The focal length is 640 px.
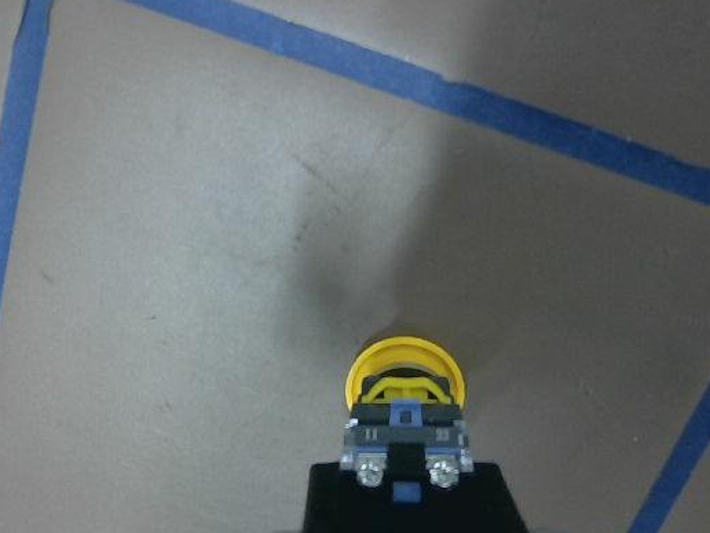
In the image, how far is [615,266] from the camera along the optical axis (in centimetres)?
20.4

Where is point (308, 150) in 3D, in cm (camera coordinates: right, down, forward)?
(-1.4, -3.6, 19.9)

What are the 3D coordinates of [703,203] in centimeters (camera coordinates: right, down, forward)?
(10.7, -1.9, 19.7)

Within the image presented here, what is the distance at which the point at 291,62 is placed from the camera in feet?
0.631

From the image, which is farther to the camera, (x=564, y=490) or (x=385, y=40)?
(x=564, y=490)

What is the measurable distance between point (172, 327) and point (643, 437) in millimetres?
166

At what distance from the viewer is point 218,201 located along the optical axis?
0.672 ft

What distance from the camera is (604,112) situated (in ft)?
0.628

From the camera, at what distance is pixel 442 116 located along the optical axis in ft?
0.637

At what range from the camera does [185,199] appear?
8.07 inches

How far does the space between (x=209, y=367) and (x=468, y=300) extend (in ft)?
0.300

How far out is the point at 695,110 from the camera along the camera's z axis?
0.190 m

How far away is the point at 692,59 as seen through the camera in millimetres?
186

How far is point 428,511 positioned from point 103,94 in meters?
0.154

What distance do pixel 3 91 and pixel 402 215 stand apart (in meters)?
0.131

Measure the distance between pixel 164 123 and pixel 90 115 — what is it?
0.023 metres

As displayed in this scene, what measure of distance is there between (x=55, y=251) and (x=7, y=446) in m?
0.080

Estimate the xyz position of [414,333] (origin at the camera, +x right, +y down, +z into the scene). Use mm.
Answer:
(20, 23, 213)

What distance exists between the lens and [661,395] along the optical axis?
215 mm

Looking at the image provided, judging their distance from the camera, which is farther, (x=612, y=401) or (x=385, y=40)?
(x=612, y=401)

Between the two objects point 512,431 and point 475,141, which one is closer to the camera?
point 475,141
